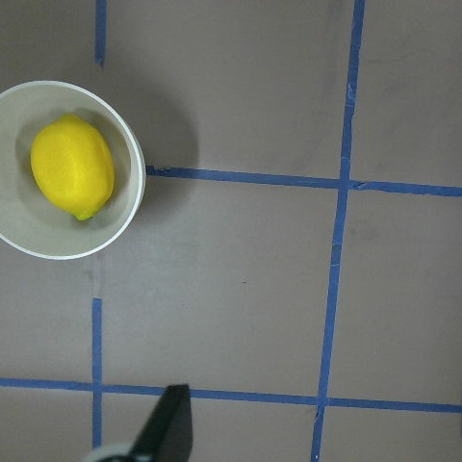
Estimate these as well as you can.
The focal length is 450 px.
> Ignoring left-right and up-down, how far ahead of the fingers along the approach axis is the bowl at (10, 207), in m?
0.255
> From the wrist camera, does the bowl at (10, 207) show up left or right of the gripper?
left
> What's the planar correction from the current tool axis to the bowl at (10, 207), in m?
left: 0.270, up: 0.051
